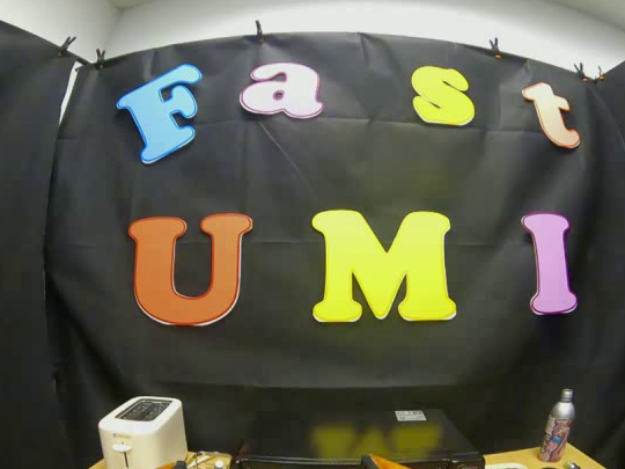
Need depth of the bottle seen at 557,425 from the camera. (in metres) 0.519
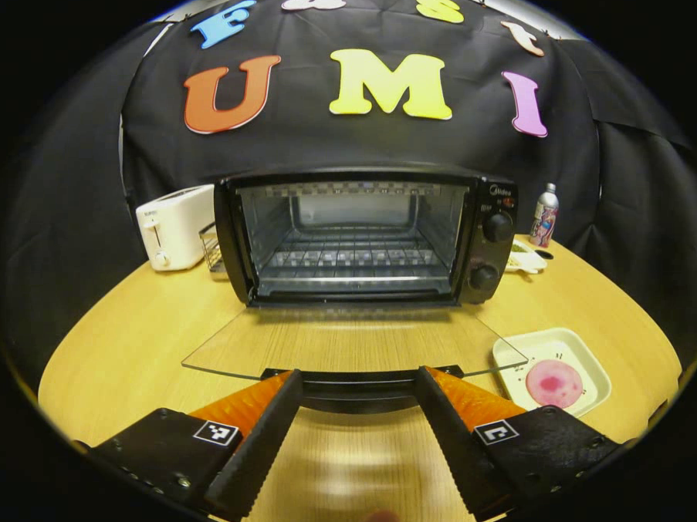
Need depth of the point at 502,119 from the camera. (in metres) 0.499
